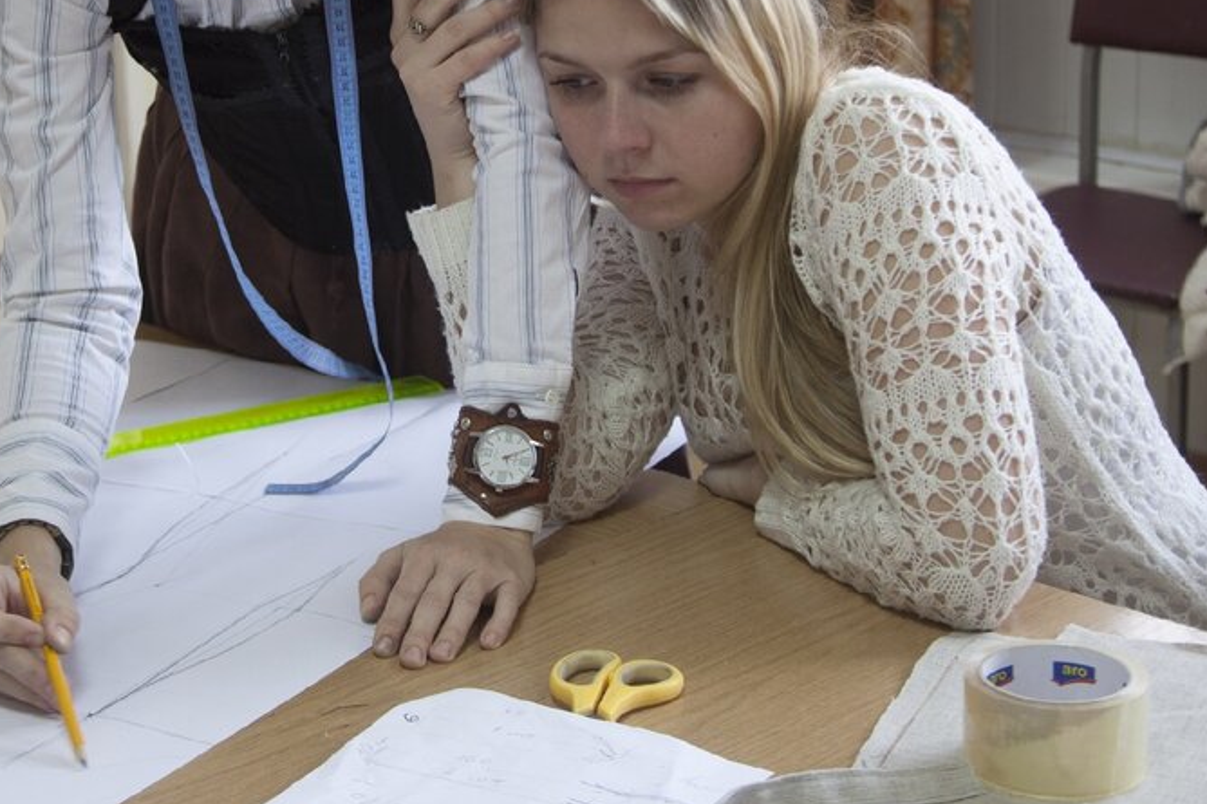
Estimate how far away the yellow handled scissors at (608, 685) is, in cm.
134.8
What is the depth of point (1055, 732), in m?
1.177
